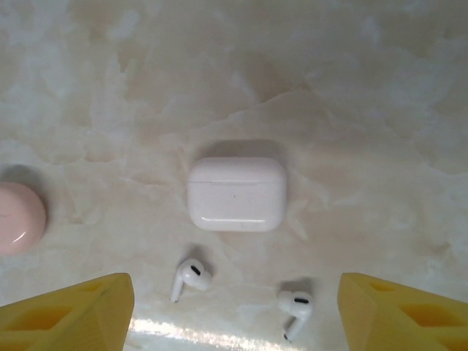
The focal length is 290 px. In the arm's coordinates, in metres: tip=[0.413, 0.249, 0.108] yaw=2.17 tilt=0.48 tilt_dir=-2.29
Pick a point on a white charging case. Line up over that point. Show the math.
White charging case: pixel (236, 194)
Where the gripper would land: (253, 234)
Offset right in the image: about -0.008 m
Offset up in the image: about 0.027 m
Image right, in the arm's axes = (cos(yaw), sin(yaw)) = (cos(2.17), sin(2.17)) = (-0.564, 0.826)
Image up, in the arm's axes = (-sin(yaw), cos(yaw)) = (-0.826, -0.564)
Move = offset right * image right + offset up * image up = -0.008 * (-0.564, 0.826) + 0.027 * (-0.826, -0.564) = (-0.018, -0.022) m
Target = tip + move = (0.413, 0.249) + (-0.018, -0.022) = (0.395, 0.227) m
Length of the move = sqrt((-0.018)^2 + (-0.022)^2) = 0.028 m
Lined up already (within 0.02 m)? 0.028 >= 0.02, so no
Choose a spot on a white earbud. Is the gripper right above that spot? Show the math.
White earbud: pixel (295, 303)
Where the gripper would land: (253, 234)
Offset right in the image: about 0.025 m
Offset up in the image: about -0.039 m
Image right, in the arm's axes = (cos(yaw), sin(yaw)) = (cos(2.17), sin(2.17)) = (-0.564, 0.826)
Image up, in the arm's axes = (-sin(yaw), cos(yaw)) = (-0.826, -0.564)
Move = offset right * image right + offset up * image up = 0.025 * (-0.564, 0.826) + (-0.039) * (-0.826, -0.564) = (0.018, 0.043) m
Target = tip + move = (0.413, 0.249) + (0.018, 0.043) = (0.431, 0.292) m
Length of the move = sqrt(0.018^2 + 0.043^2) = 0.047 m
Lined up (within 0.02 m)? 0.047 >= 0.02, so no
